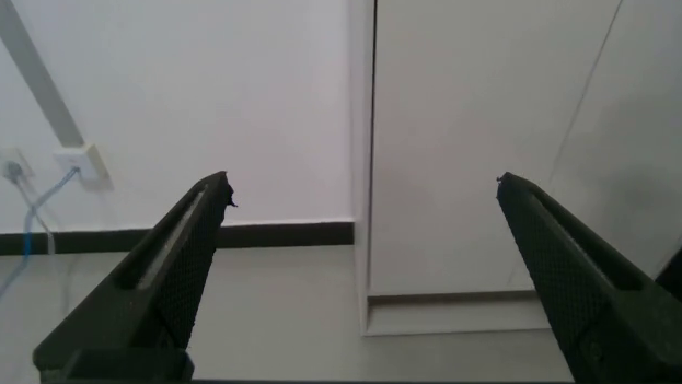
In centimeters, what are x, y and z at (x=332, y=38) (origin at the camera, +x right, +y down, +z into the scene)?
(-1.4, -22.3, 52.1)

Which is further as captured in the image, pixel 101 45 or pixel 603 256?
pixel 101 45

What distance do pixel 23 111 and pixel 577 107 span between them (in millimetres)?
773

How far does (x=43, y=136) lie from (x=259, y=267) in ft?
1.399

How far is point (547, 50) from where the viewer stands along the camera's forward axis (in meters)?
0.325

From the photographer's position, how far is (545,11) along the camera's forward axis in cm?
30.7

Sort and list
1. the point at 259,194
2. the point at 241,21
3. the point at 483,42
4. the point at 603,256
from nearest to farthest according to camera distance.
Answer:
the point at 603,256 → the point at 483,42 → the point at 241,21 → the point at 259,194

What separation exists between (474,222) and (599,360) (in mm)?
377

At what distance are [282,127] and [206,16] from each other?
191 millimetres

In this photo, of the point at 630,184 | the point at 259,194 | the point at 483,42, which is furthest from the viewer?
the point at 259,194

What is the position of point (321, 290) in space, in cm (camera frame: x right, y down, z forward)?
(-3.7, 17.9, 64.6)

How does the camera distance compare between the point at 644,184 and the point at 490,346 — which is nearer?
the point at 644,184

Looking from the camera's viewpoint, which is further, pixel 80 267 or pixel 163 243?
pixel 80 267

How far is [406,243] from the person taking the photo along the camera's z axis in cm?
45.5

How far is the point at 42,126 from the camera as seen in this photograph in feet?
1.874

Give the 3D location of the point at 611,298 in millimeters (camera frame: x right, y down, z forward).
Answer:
(59, 23, 77)

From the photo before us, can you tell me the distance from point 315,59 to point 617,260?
0.510 metres

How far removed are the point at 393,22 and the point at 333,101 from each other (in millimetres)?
272

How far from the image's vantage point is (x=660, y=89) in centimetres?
34.9

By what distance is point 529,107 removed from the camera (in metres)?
0.355

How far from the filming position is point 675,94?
13.83 inches

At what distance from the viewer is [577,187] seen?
0.410 metres

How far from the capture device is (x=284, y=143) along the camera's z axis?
0.605 meters
